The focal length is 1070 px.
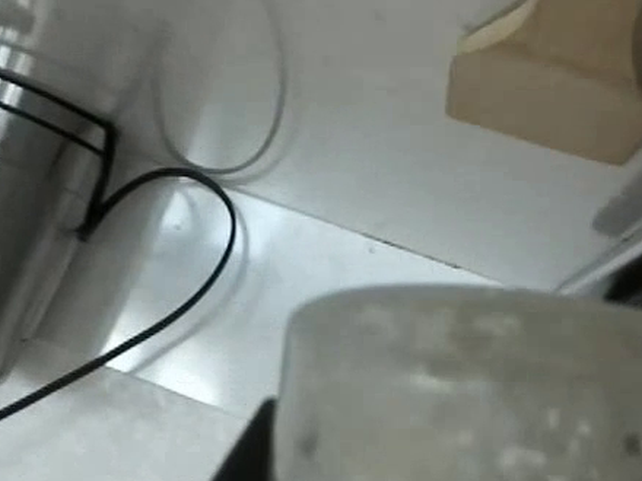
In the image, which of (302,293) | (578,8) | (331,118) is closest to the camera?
(578,8)

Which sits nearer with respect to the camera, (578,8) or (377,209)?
(578,8)

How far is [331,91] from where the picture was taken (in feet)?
1.315

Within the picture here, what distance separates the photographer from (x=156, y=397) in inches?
30.25

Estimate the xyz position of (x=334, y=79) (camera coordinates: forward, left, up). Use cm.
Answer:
(38.7, -0.4, 5.7)

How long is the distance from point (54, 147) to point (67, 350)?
17.8cm

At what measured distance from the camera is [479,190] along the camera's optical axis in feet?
1.572

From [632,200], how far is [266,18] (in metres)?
0.153

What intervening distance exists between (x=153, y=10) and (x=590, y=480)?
0.302 metres

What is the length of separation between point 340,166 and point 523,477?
0.432 m

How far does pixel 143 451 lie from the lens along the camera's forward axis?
0.766 metres

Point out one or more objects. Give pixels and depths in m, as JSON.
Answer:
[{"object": "cup", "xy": [523, 470], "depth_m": 0.117}]

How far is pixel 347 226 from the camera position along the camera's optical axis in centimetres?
74.7

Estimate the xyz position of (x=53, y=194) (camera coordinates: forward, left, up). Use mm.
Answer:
(667, 169, 29)

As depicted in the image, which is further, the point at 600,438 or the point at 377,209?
the point at 377,209

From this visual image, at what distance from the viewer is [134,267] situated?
0.771 m

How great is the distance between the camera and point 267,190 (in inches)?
28.17

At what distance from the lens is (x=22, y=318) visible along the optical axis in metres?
0.683
